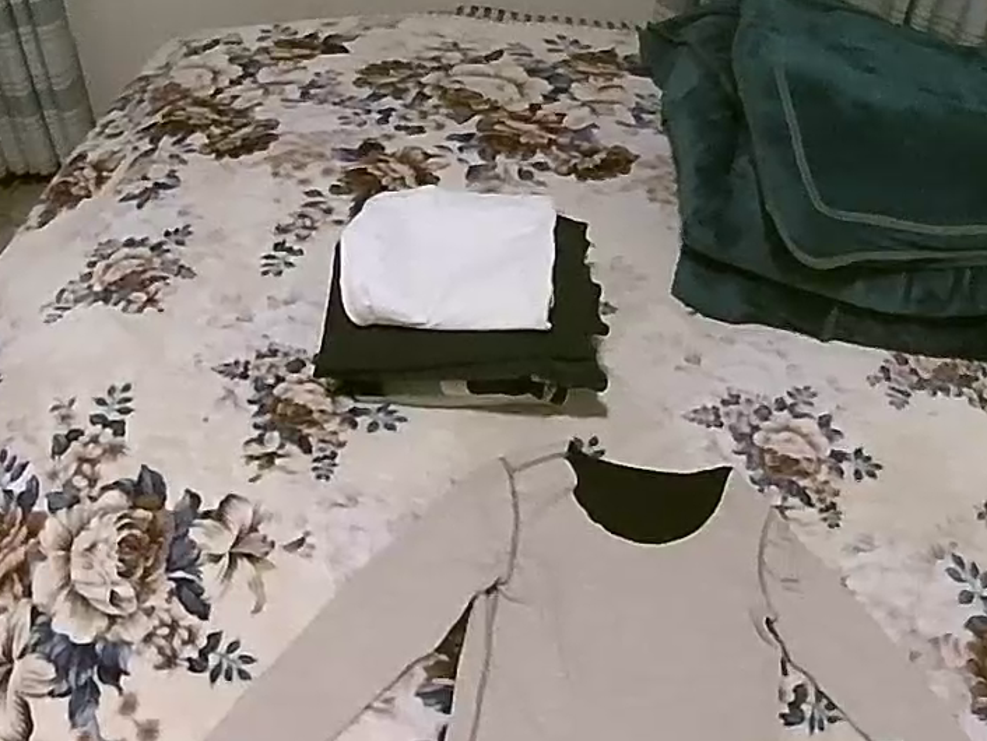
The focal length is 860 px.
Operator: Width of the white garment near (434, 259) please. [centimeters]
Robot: 23.3
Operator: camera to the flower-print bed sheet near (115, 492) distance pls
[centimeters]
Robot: 91.1
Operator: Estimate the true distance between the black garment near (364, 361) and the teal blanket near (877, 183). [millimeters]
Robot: 659
